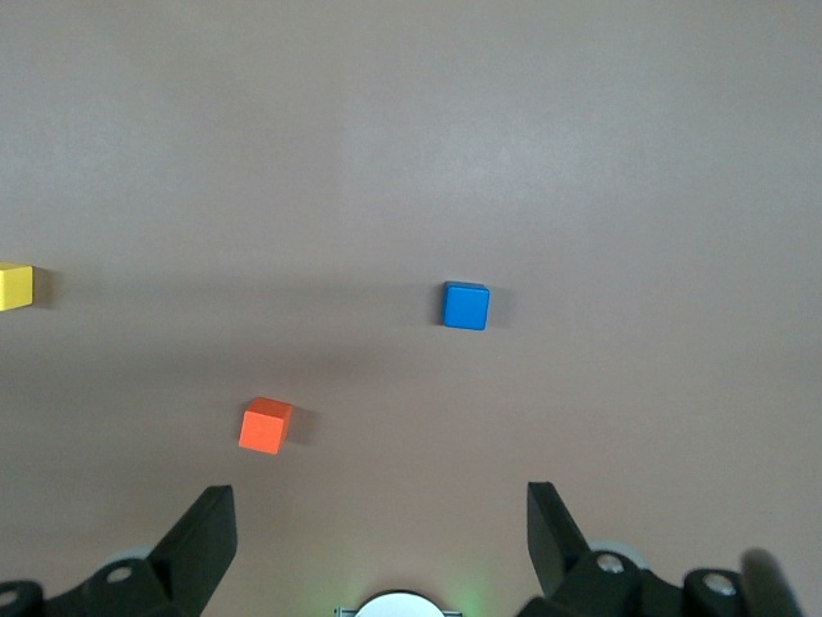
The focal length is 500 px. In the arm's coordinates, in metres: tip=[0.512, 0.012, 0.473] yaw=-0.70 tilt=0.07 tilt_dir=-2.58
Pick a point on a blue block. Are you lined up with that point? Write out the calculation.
Blue block: at (466, 302)
Where the gripper would land: (410, 288)
Gap right in the picture ≈ 0.069 m
Gap up in the picture ≈ -0.012 m
Picture right, in the arm's axes = (cos(yaw), sin(yaw)) = (cos(-0.70), sin(-0.70)) = (0.765, -0.644)
Picture up, in the arm's axes = (-sin(yaw), cos(yaw)) = (0.644, 0.765)
Move = gap right × picture right + gap up × picture up = 0.069 × (0.765, -0.644) + (-0.012) × (0.644, 0.765) = (0.045, -0.054) m
Goal = tip + move = (0.512, 0.012) + (0.045, -0.054) = (0.557, -0.042) m
Distance to move = √(0.045² + (-0.054)²) = 0.070 m
Lined up (within 0.02 m)? 0.070 ≥ 0.02, so no
